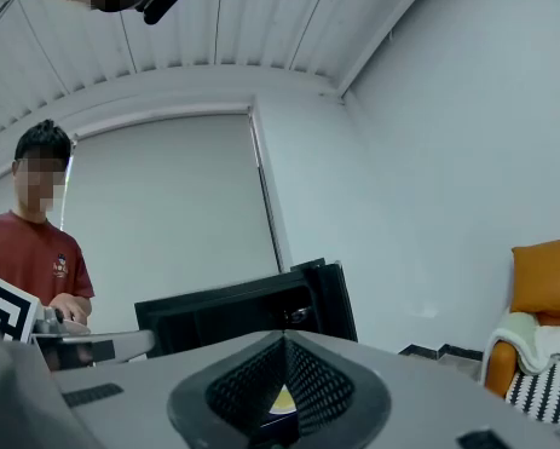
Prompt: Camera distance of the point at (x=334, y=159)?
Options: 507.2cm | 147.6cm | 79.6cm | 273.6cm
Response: 147.6cm

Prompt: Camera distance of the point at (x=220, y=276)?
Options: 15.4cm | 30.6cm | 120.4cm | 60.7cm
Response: 120.4cm

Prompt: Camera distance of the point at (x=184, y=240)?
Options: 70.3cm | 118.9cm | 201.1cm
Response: 118.9cm

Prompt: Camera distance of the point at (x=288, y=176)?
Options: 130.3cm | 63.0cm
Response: 130.3cm

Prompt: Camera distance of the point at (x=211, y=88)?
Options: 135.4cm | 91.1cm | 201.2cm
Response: 135.4cm

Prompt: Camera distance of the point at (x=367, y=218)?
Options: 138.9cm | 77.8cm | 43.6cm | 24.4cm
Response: 138.9cm

